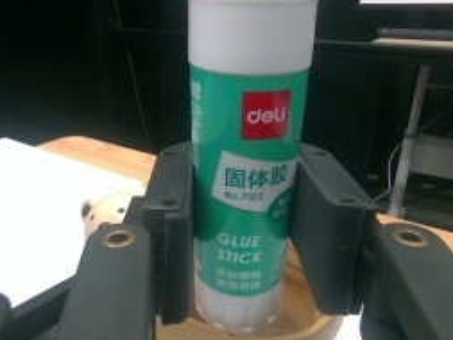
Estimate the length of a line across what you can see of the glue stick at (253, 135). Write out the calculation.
Physical size ≈ 2.3 cm
Edges: (192, 135), (299, 135)
Size in the image = 299 − 192 = 107 px
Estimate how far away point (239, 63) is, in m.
0.07
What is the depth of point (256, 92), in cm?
7.6
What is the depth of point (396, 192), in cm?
146.2
